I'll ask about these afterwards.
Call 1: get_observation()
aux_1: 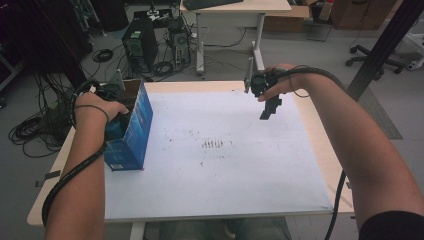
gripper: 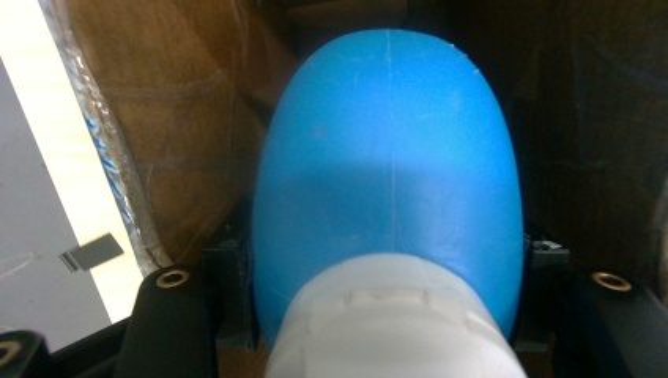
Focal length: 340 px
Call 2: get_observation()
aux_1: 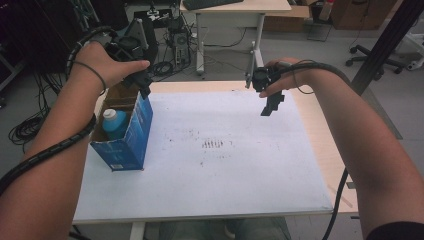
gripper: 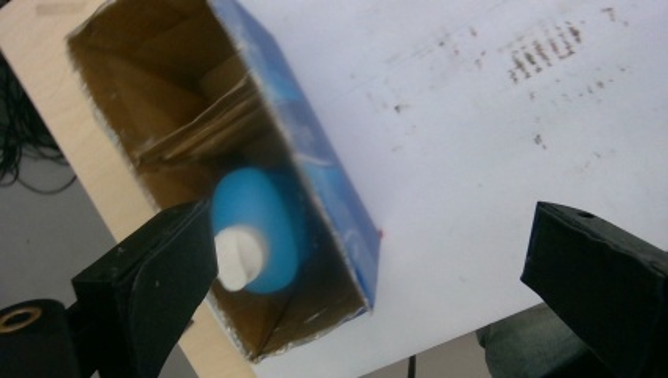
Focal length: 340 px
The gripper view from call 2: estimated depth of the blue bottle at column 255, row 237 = 195 mm
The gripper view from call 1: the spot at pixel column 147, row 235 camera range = 67 mm
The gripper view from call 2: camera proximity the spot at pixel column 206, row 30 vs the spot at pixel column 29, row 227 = the spot at pixel column 206, row 30
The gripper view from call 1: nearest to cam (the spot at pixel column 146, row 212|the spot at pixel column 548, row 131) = the spot at pixel column 146, row 212
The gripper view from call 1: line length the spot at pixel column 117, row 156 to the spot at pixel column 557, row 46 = 104 mm
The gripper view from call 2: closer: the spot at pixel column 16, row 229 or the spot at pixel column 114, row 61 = the spot at pixel column 114, row 61
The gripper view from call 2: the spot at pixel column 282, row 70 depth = 301 mm
